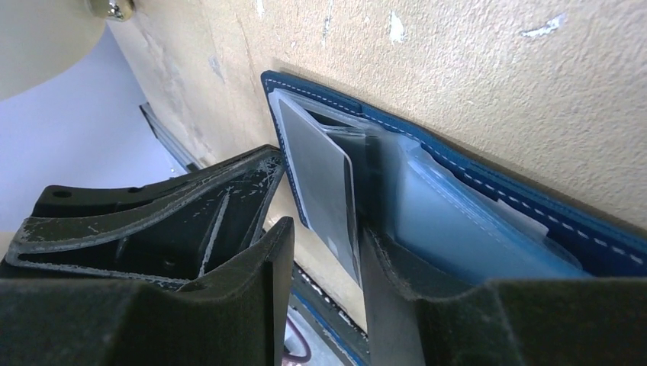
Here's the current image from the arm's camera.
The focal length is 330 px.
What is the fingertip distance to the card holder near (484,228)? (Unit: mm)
about 75 mm

